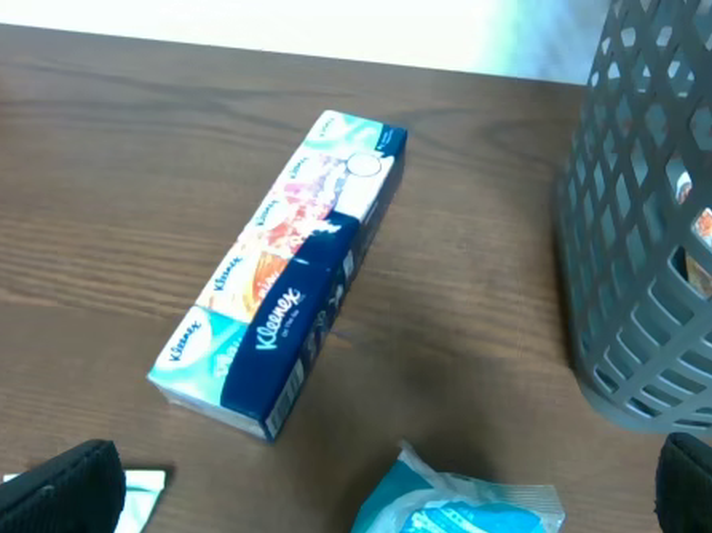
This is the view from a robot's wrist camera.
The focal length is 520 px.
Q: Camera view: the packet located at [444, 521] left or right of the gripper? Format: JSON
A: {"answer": "right"}
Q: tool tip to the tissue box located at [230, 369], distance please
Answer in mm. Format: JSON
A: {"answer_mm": 219}
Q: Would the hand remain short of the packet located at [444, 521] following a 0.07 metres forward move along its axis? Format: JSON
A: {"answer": true}
